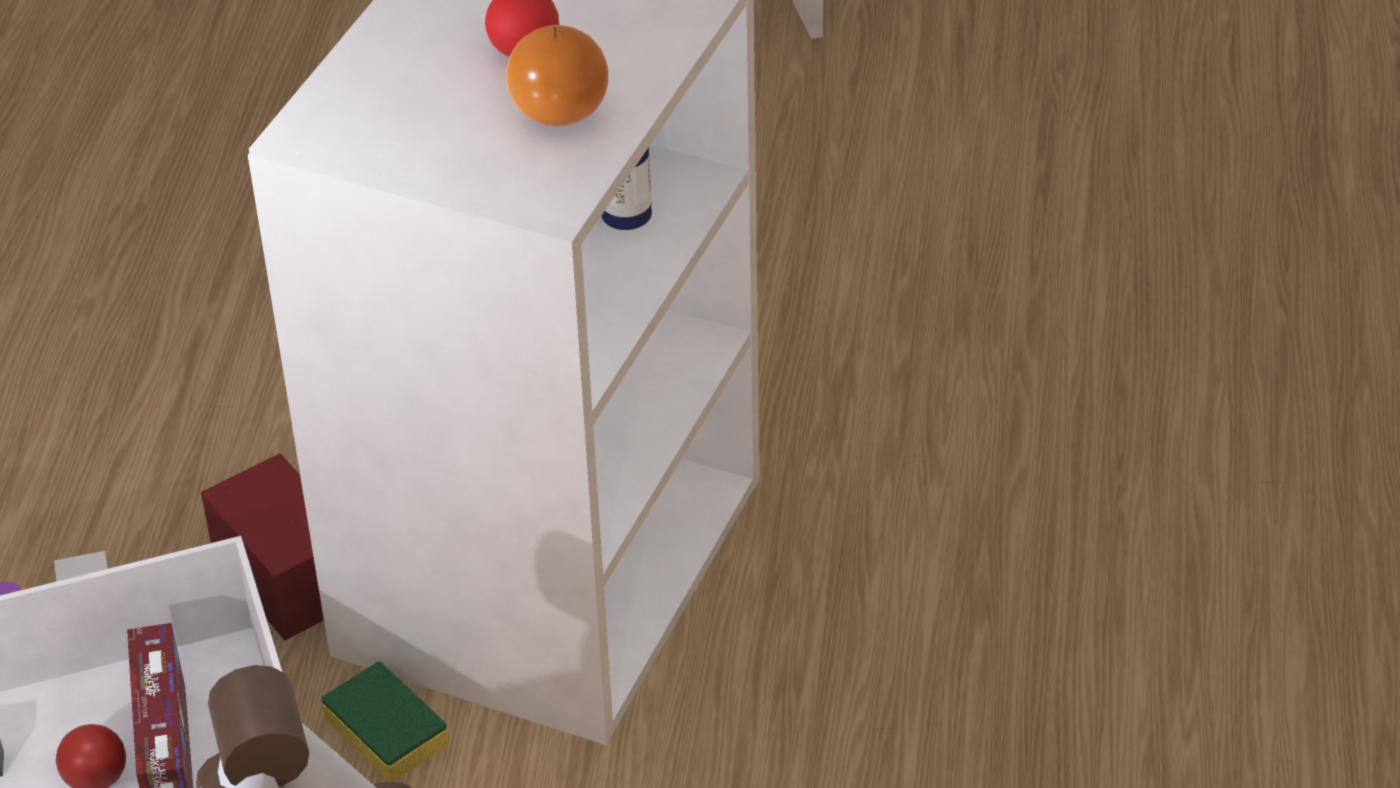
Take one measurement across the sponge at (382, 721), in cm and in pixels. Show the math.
Physical size ≈ 7.3 cm
Edges: (356, 749), (412, 692)
Size in pixels = √((412 - 356)² + (749 - 692)²) = 80 px
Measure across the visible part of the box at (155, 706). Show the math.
Physical size ≈ 4.7 cm
Edges: (132, 709), (186, 704)
Size in pixels = √((186 - 132)² + (709 - 704)²) = 54 px
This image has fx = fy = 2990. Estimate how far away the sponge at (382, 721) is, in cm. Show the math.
Distance from the camera = focal length · physical size / size in pixels = 2990 · 7.3 / 80 = 272.8 cm
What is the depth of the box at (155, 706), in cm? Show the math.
Distance from the camera = focal length · physical size / size in pixels = 2990 · 4.7 / 54 = 260.2 cm
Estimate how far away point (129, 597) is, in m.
2.724
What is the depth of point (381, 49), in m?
2.458
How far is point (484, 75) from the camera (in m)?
2.430
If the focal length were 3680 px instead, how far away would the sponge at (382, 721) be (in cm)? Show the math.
Distance from the camera = focal length · physical size / size in pixels = 3680 · 7.3 / 80 = 335.8 cm
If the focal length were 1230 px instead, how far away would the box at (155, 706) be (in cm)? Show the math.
Distance from the camera = focal length · physical size / size in pixels = 1230 · 4.7 / 54 = 107.1 cm
